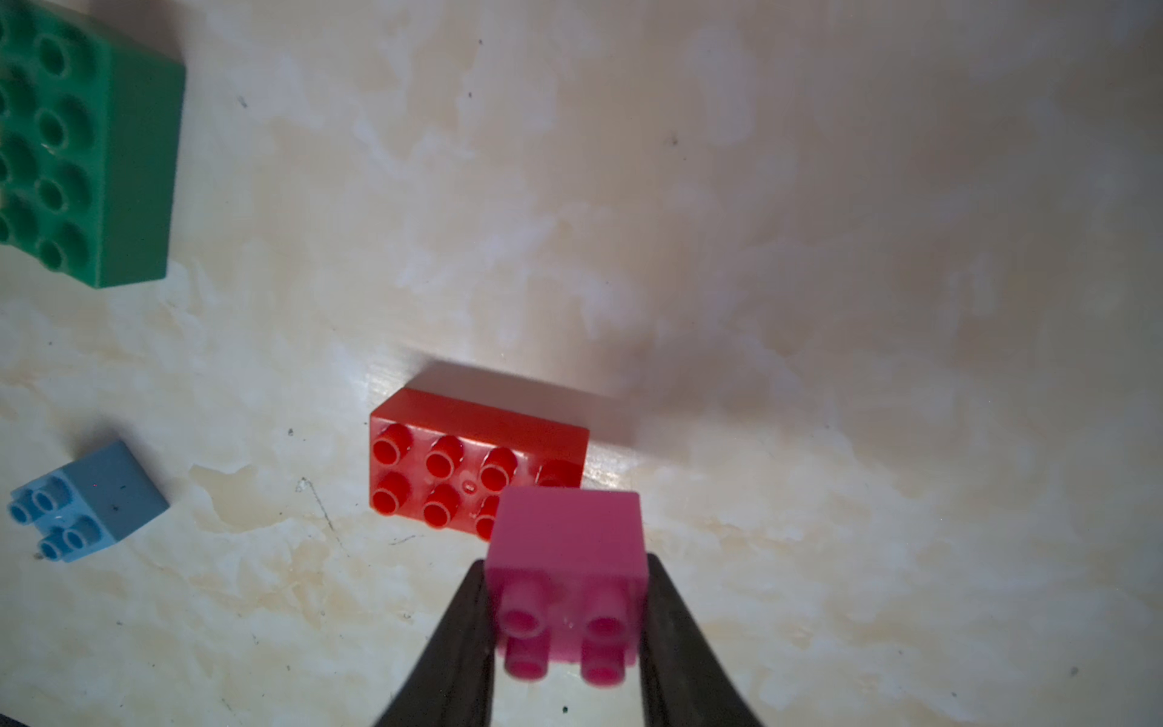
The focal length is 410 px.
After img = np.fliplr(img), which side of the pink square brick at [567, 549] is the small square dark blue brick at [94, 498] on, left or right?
right

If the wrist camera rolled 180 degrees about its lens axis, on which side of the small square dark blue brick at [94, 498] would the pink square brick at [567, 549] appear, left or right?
left

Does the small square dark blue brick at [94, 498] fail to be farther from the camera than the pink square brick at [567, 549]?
no

